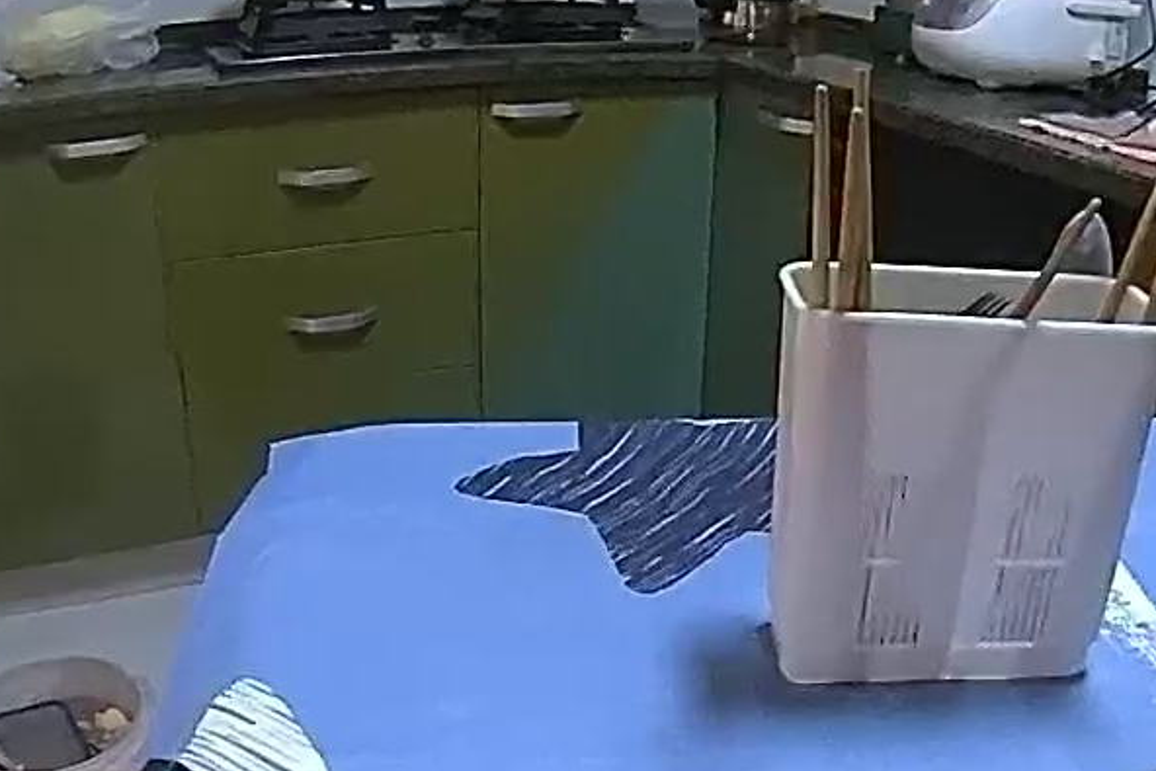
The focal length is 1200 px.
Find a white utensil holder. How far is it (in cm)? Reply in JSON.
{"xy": [957, 463], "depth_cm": 43.5}
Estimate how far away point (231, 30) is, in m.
1.875
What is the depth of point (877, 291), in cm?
46.5
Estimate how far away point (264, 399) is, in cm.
173.8
